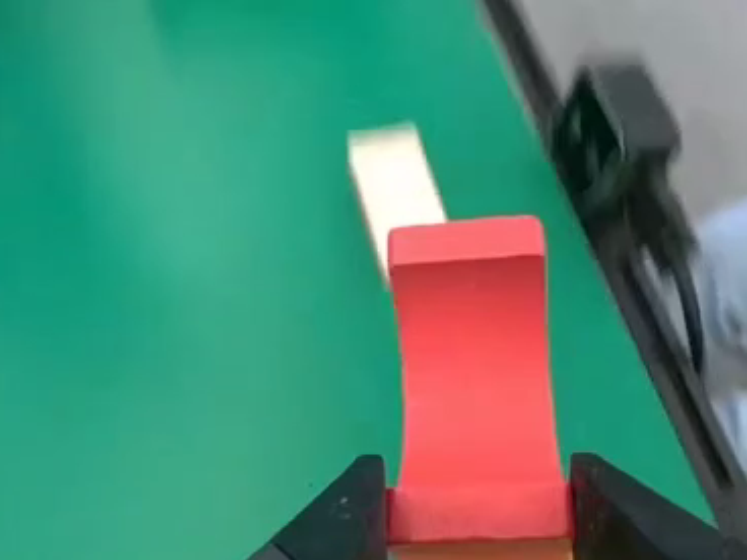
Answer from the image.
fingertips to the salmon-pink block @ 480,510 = 0.4 centimetres
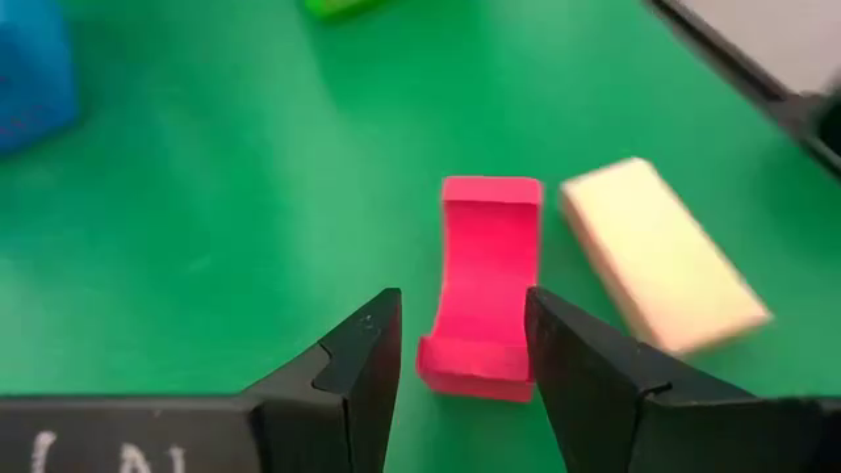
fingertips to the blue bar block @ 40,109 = 24.0 centimetres
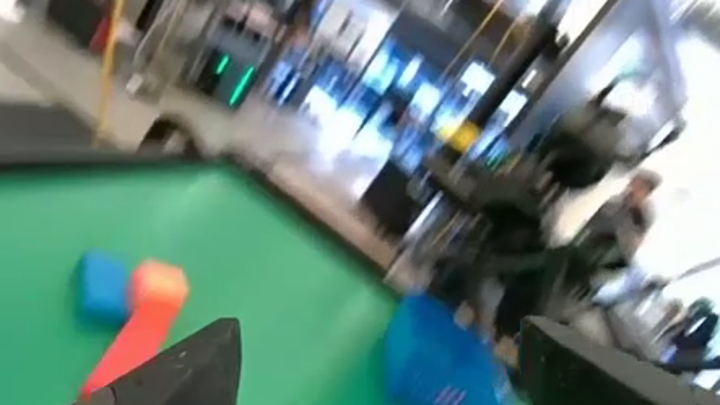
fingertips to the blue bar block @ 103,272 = 30.6 centimetres
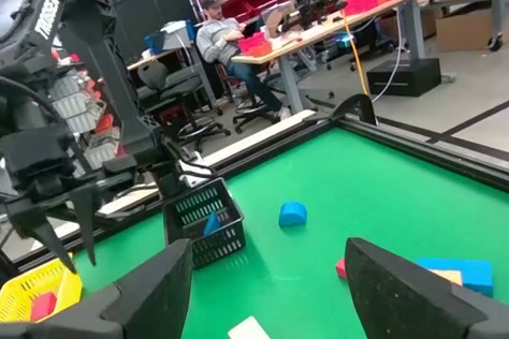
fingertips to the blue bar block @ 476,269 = 27.9 centimetres
